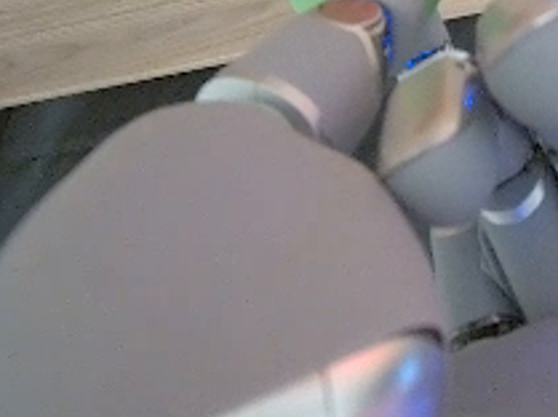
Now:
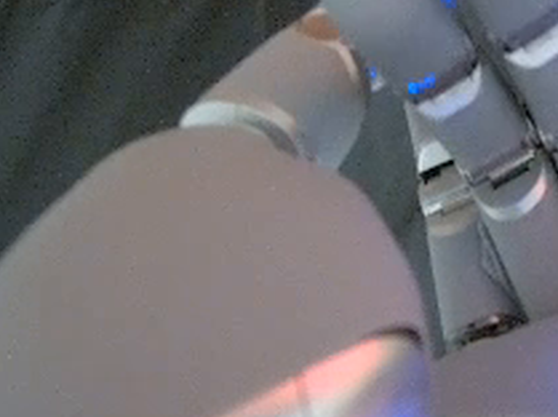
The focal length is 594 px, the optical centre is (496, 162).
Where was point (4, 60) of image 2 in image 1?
out of view
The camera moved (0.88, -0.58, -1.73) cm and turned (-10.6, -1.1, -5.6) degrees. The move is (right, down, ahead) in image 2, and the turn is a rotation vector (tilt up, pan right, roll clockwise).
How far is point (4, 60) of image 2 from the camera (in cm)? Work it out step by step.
In image 1: out of view, so can't triangulate
Estimated depth ≈ 62.9 cm
